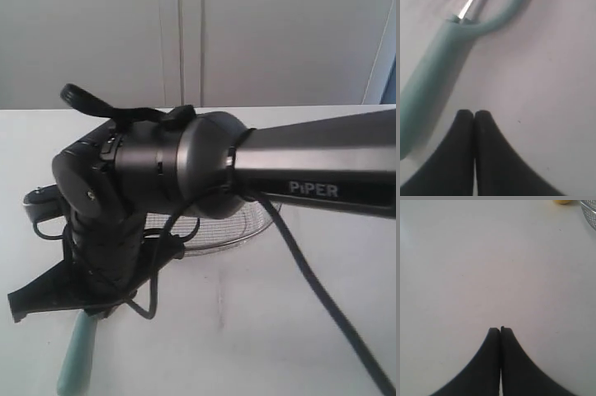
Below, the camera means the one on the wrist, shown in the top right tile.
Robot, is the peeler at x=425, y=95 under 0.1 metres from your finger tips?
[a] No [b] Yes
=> b
